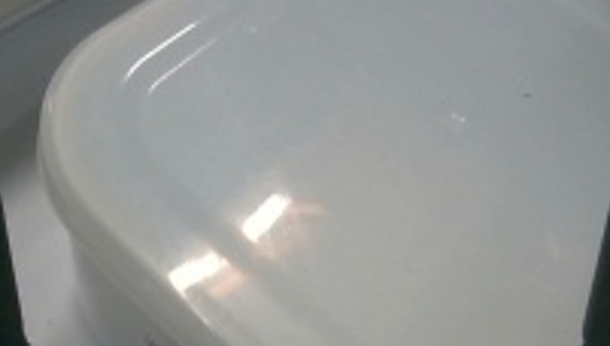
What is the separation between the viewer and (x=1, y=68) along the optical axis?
18.8 centimetres

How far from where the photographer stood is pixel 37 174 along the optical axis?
17.0 cm

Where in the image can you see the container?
[402,229]

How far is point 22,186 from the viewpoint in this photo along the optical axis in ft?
0.545

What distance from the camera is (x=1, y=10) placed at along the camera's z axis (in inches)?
7.37

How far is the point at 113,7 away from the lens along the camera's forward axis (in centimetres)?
21.3

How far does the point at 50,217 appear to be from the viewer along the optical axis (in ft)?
0.534

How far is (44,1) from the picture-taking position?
0.200 meters
